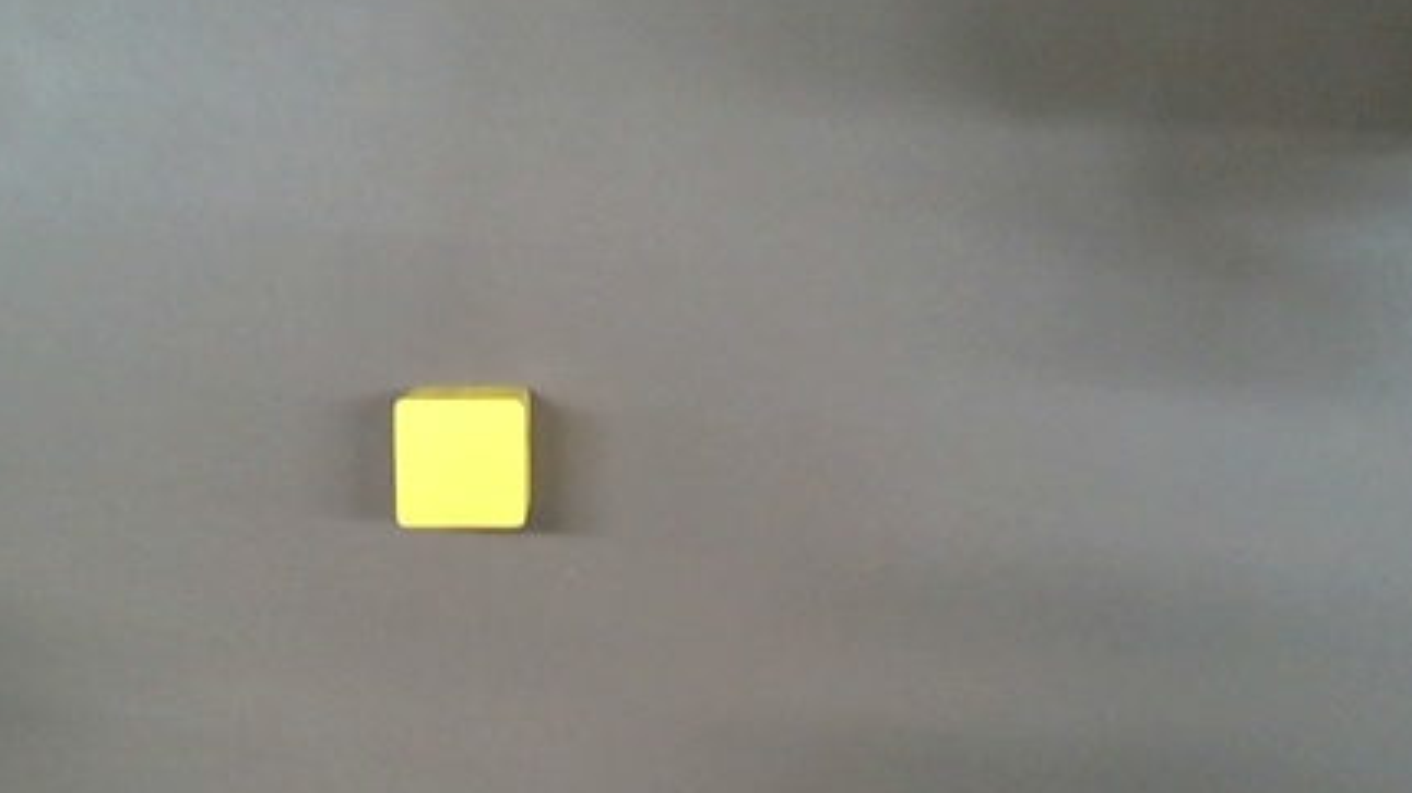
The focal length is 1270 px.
gripper opening for the yellow block = 5 cm
the yellow block z-depth = 48 cm
